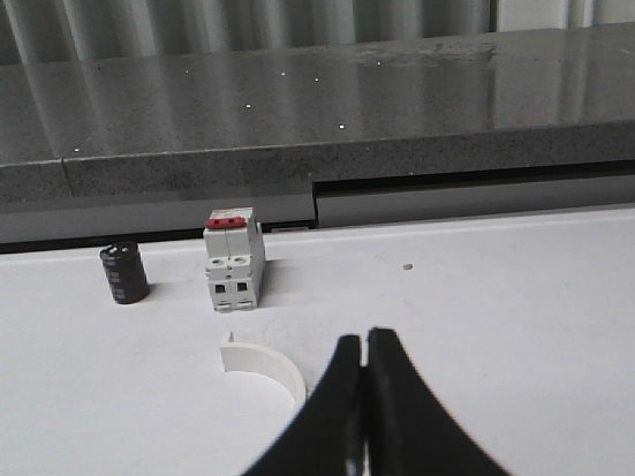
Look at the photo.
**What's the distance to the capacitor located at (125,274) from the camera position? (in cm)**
48.0 cm

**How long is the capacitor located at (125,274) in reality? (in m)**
0.053 m

